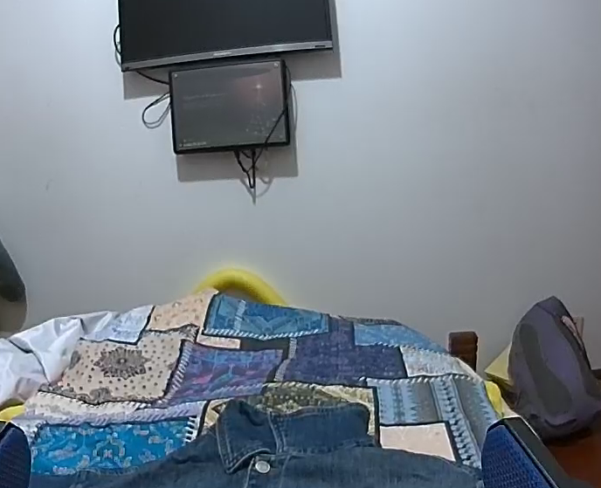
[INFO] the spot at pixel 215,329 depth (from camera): 3.6ft.
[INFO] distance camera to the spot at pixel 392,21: 5.8ft.
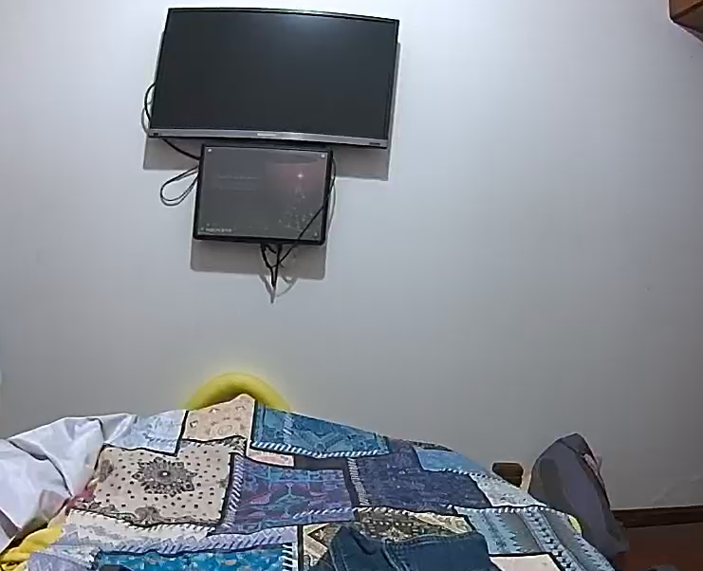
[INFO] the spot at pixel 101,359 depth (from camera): 5.9ft.
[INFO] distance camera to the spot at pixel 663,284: 6.6ft.
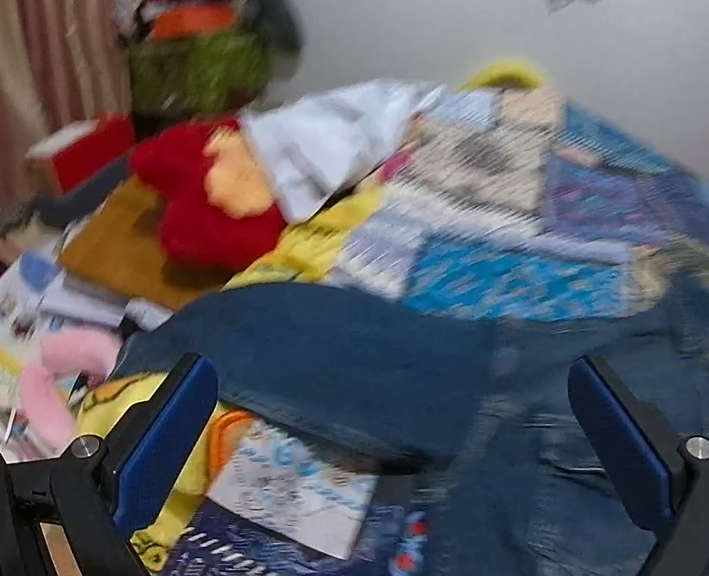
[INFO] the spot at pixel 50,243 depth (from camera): 2.3ft.
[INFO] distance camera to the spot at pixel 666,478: 0.2ft.
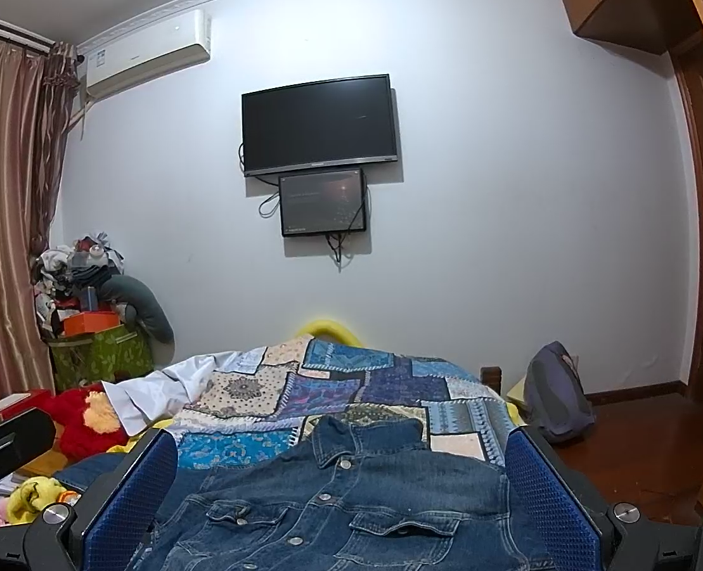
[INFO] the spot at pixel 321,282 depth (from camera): 6.3ft.
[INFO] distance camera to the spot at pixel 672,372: 5.7ft.
